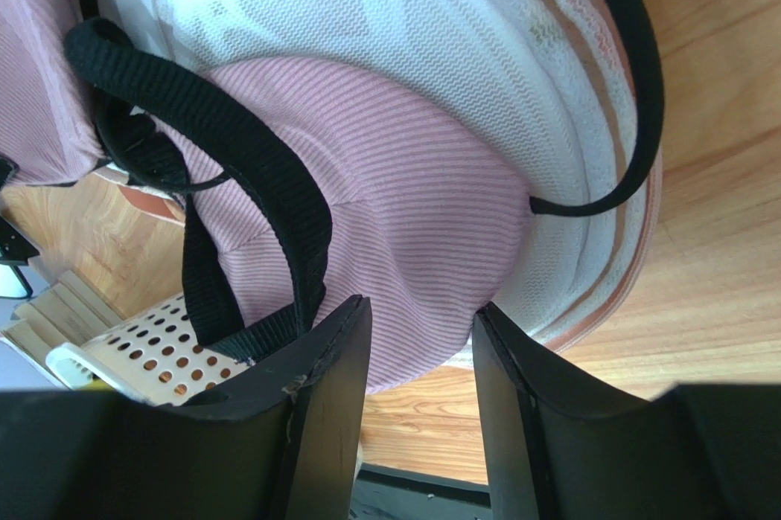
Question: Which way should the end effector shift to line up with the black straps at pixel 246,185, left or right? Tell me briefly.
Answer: Confirmed: left.

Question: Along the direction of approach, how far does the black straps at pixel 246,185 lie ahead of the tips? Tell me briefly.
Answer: Close to 15 millimetres.

